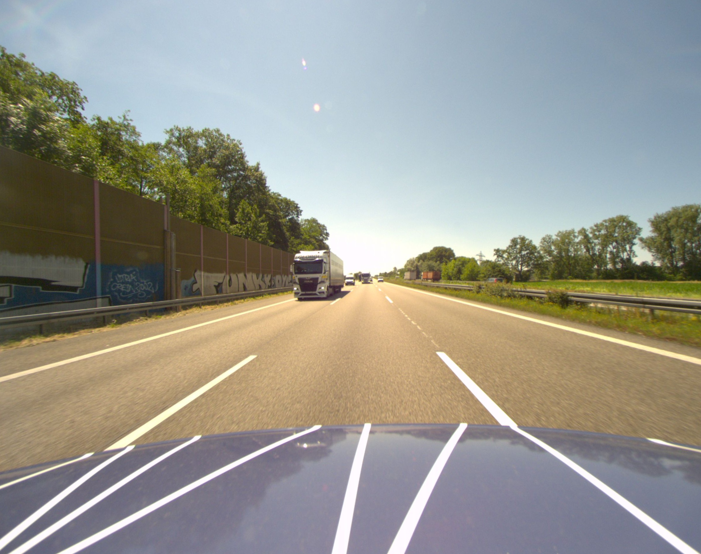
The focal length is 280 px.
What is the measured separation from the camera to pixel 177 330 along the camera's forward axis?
1032cm

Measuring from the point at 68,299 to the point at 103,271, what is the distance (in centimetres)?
180

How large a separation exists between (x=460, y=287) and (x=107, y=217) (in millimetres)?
23087

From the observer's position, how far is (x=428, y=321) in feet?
33.1

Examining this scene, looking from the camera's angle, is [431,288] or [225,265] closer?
[225,265]

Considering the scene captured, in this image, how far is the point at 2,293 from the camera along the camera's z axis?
959 cm

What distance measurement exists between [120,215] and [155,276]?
3.54 metres

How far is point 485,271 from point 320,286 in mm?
65755

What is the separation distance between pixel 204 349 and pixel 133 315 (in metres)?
9.80

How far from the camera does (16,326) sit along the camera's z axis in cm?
839

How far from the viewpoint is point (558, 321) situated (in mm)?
9020

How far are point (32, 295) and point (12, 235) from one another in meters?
2.03

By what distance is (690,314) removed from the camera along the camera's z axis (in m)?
6.30

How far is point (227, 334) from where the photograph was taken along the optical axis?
369 inches

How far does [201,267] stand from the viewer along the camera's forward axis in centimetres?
2268

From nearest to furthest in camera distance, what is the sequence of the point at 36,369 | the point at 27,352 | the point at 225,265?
the point at 36,369 < the point at 27,352 < the point at 225,265

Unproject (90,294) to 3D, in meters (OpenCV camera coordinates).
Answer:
(-10.65, 0.75, 12.42)

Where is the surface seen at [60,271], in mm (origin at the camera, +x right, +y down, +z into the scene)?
(-10721, -180, 11286)

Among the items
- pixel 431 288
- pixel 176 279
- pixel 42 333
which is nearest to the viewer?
pixel 42 333

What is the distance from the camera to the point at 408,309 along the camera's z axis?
13.9m

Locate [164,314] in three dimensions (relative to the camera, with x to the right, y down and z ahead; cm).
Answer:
(-986, 204, 1584)

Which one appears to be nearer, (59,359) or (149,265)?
(59,359)
